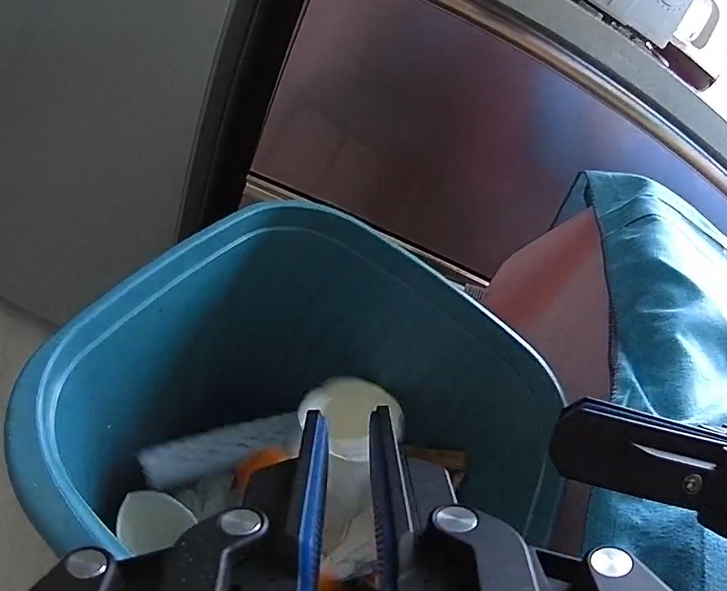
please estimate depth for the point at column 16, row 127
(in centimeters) 49.7 centimeters
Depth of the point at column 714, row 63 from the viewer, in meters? 0.780 meters
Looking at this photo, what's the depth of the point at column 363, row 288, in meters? 0.253 meters
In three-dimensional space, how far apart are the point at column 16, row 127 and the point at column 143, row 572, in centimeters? 63.9 centimeters
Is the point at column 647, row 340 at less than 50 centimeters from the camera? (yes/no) yes
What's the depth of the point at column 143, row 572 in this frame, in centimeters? 6.8 centimeters
